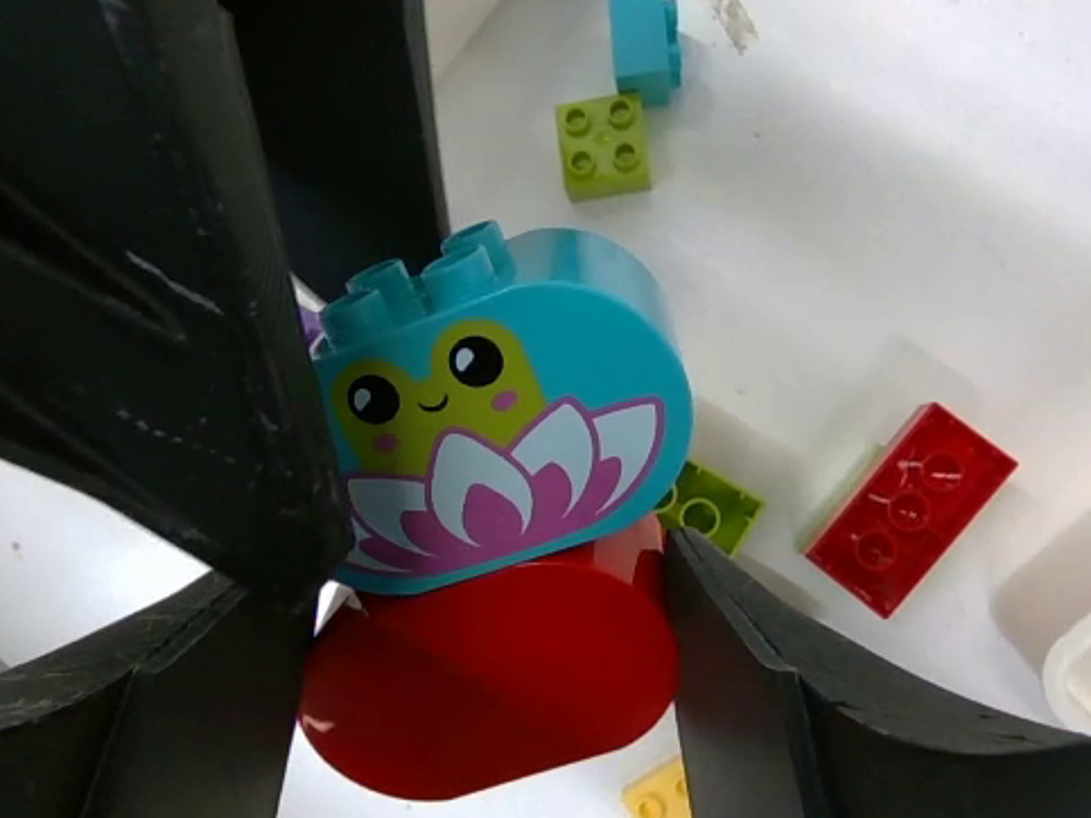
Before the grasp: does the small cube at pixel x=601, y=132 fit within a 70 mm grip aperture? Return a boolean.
True
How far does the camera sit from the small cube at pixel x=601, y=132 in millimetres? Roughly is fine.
About 320 mm
